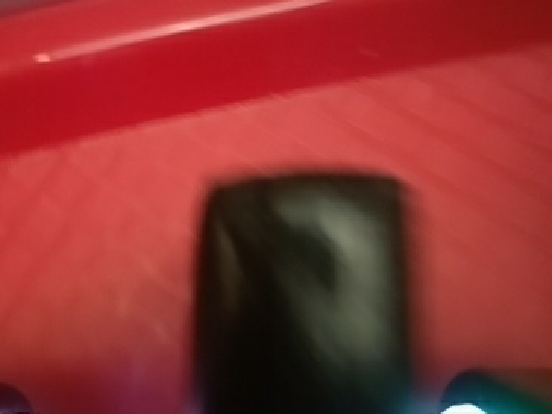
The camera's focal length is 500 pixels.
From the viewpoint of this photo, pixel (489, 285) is 97 millimeters away.
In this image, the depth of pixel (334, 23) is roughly 96 millimeters.
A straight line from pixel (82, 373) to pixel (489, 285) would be 78 millimeters long.
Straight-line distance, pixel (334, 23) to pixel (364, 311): 53 millimeters.
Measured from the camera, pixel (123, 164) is 94 millimeters away.
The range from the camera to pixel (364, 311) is 88 millimeters.
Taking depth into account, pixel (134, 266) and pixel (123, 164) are 20 millimeters apart.
